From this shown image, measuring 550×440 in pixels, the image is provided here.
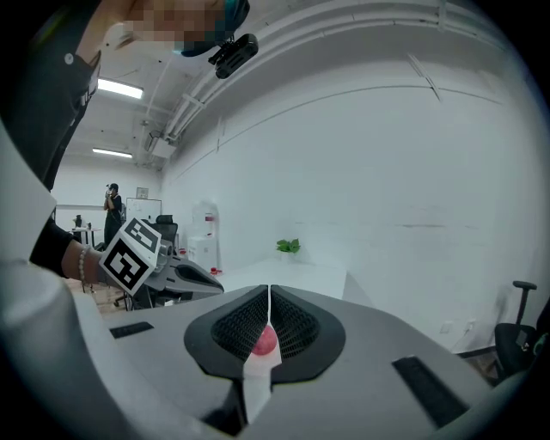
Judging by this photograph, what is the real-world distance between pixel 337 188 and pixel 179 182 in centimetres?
326.5

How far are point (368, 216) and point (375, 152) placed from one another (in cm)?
43.1

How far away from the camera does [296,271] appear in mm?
794

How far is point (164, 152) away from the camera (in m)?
2.582

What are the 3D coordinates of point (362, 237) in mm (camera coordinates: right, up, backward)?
(558, -104, -729)

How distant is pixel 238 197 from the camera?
137.3cm

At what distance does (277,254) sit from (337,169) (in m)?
0.811

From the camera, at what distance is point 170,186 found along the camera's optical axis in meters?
3.067

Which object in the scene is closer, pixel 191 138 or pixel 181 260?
pixel 181 260

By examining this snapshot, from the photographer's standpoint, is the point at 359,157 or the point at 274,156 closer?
the point at 359,157

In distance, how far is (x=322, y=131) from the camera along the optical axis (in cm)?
85.9

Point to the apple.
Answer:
(265,342)

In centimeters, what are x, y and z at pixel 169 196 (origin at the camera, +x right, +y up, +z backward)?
(-295.5, 70.7, -307.9)

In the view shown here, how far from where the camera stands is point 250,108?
4.338 feet

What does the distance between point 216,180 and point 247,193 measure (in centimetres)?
68.7

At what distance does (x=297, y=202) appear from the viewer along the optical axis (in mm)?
987

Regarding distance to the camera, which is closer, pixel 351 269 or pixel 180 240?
pixel 351 269

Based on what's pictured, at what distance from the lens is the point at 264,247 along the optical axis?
1.165 meters
